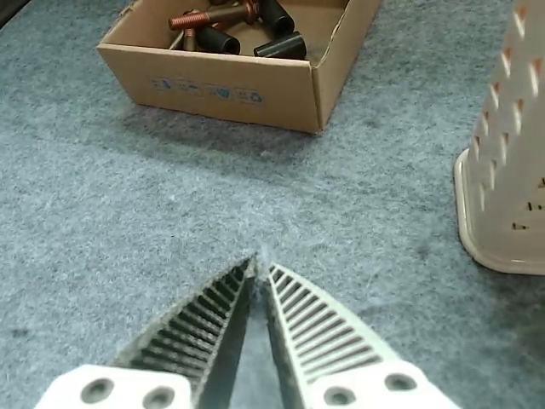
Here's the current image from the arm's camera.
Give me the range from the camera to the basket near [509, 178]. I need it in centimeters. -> Approx. 13.8 centimeters
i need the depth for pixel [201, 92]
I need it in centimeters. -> Approx. 24.6 centimeters
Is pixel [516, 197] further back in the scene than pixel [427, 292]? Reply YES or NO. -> NO
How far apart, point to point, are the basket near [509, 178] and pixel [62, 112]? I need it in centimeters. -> Approx. 30.6 centimeters
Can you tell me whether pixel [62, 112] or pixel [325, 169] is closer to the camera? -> Pixel [325, 169]
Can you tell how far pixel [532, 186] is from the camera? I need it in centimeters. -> Approx. 12.7 centimeters
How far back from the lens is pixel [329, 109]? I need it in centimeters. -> Approx. 23.6 centimeters
